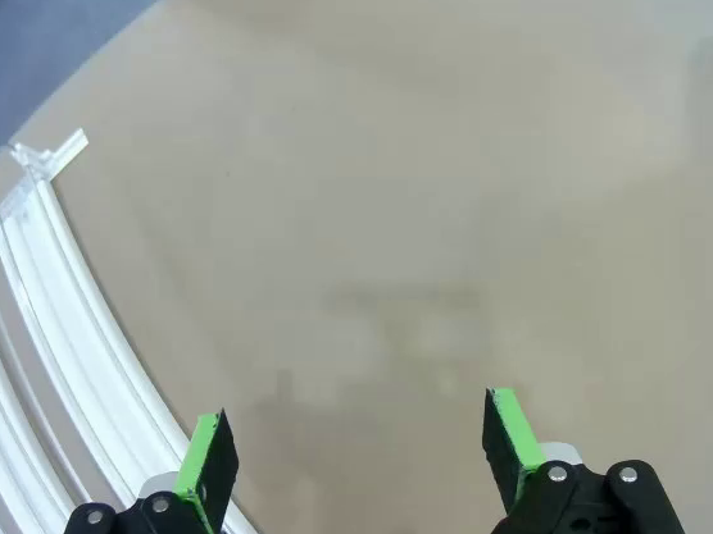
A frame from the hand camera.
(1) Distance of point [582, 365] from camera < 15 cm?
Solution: No.
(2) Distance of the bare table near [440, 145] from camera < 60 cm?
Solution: Yes.
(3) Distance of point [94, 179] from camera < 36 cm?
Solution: Yes.
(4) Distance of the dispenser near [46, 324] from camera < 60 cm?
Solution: Yes.
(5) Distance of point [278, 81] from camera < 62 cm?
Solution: Yes.
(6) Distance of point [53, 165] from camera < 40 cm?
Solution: Yes.
